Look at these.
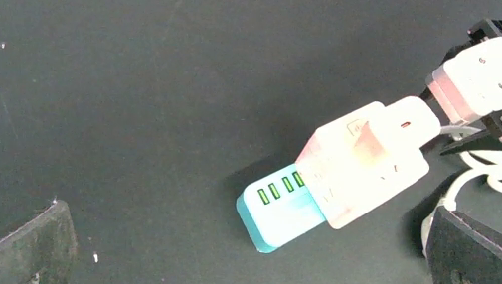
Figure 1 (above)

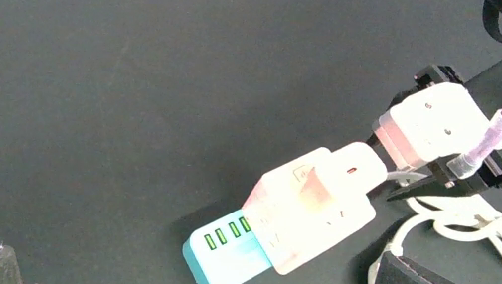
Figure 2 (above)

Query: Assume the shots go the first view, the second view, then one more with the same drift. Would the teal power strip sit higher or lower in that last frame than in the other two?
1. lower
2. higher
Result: 1
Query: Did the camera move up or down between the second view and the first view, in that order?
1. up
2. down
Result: 2
